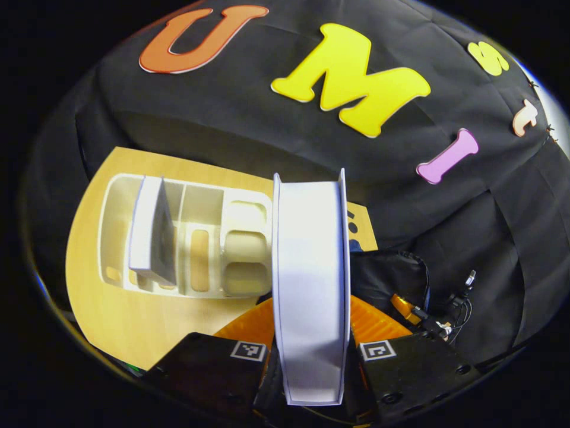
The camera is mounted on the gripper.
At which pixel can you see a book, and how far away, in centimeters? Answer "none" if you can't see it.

(310, 280), 9 cm

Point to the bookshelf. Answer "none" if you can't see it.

(194, 244)

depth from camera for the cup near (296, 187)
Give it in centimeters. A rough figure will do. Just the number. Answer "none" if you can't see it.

none

